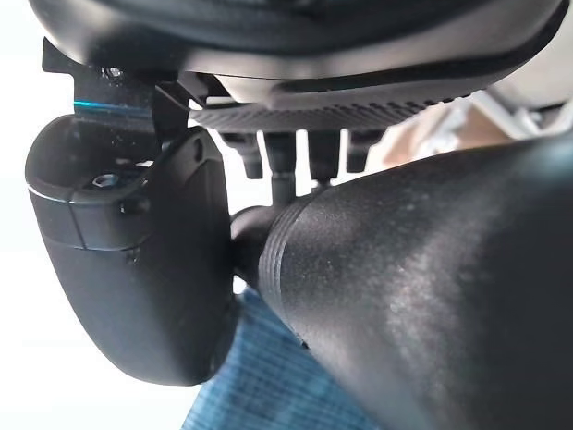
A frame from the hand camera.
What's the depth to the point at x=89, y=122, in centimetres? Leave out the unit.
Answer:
5.8
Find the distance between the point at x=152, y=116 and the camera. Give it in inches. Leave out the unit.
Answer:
2.1
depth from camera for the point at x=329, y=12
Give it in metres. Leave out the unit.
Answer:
0.045
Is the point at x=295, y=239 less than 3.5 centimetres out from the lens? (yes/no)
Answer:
No
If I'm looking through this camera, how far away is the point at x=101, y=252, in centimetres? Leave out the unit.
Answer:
5.6
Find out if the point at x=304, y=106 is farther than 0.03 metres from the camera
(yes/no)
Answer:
Yes
